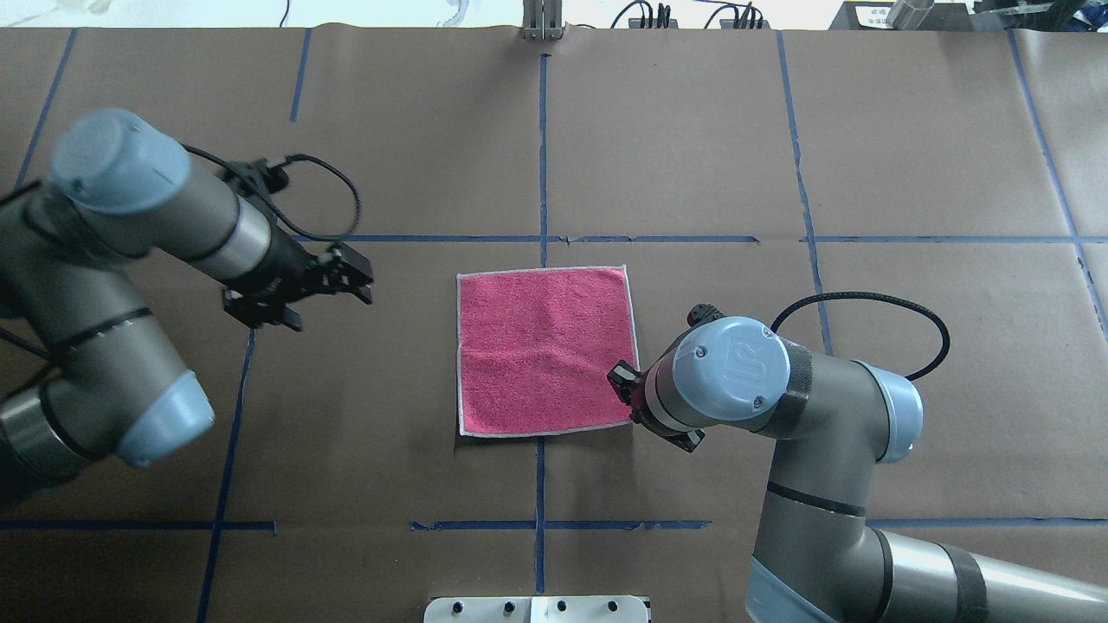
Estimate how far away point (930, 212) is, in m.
0.921
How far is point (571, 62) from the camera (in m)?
1.018
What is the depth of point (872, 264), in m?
0.889
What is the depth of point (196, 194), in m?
0.476
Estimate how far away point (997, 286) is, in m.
0.876
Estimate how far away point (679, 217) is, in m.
0.908
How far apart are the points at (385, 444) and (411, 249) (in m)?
0.283
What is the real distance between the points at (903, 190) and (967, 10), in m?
0.469
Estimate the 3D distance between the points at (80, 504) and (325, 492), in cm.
30.4
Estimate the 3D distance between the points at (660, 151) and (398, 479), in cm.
61.8
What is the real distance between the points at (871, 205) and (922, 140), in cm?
15.6
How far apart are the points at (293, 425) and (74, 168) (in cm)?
44.8
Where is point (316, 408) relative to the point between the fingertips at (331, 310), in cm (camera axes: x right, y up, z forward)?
-5.0, -13.1, 7.8
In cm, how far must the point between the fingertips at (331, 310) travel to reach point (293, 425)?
18.4
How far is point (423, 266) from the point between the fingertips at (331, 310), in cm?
18.8
